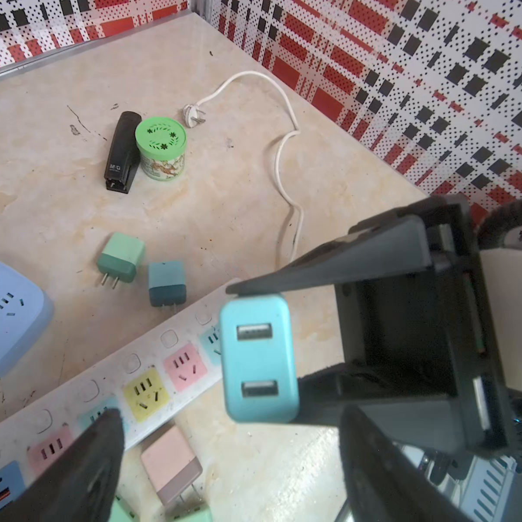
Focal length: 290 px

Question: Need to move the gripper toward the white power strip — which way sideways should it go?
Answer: Left.

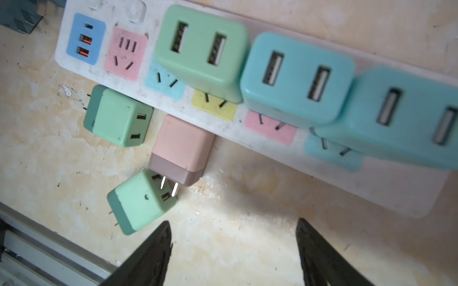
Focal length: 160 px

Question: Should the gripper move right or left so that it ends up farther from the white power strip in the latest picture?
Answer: Left.

